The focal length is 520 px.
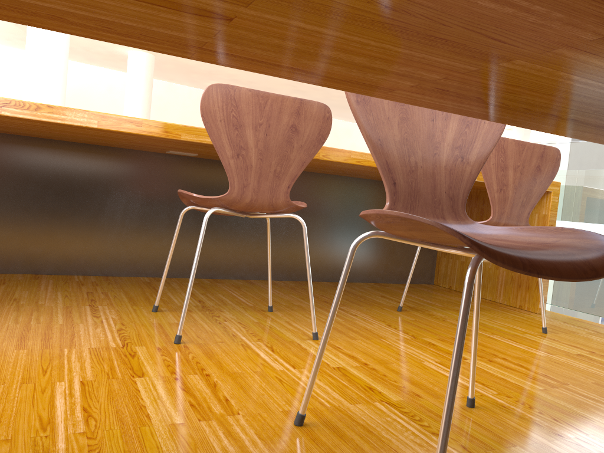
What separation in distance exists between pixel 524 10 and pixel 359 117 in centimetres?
54

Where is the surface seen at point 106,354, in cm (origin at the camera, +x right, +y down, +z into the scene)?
(-46, 30, 123)

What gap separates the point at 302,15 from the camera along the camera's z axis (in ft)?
1.42

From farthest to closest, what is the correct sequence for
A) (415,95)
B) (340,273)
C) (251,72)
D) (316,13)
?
(251,72) → (340,273) → (415,95) → (316,13)

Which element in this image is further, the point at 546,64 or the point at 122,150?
the point at 122,150

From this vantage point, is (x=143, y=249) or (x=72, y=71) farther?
(x=72, y=71)

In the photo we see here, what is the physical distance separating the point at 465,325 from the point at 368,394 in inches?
21.5

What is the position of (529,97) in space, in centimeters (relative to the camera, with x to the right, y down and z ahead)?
(28, -16, 64)

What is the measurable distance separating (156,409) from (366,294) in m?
1.61

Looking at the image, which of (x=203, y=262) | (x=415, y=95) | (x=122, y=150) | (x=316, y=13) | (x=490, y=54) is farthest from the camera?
(x=203, y=262)

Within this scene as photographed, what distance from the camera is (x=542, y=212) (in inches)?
94.1

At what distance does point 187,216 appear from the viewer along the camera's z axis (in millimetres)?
2390

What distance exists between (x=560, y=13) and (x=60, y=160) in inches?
83.9

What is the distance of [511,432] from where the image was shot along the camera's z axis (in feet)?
3.32

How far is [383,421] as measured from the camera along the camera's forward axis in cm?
100

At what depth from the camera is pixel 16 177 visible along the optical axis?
82.2 inches

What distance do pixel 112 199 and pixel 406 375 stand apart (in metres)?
1.51

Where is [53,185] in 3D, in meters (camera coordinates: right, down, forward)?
(-1.02, -0.17, 2.15)

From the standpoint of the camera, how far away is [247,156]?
143 centimetres

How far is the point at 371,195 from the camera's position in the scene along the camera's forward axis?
110 inches

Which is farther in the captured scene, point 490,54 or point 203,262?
point 203,262

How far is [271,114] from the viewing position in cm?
143

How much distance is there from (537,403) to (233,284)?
1.46 meters
